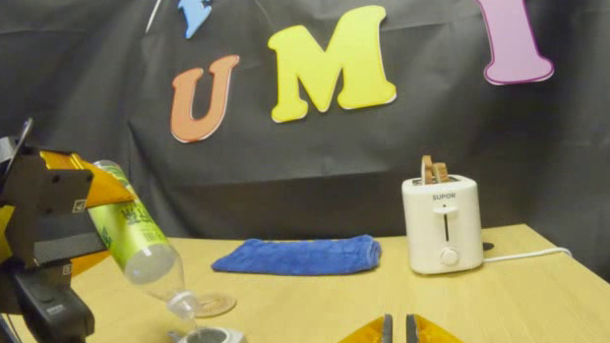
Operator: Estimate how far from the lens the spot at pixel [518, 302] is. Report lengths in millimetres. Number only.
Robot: 289
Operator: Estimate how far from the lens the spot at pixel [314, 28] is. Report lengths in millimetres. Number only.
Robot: 824
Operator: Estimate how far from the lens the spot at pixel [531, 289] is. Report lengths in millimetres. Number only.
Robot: 307
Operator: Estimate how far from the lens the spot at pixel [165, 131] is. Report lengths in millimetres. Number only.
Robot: 1105
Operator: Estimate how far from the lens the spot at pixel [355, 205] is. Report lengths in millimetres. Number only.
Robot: 763
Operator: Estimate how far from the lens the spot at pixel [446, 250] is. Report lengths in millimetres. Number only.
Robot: 438
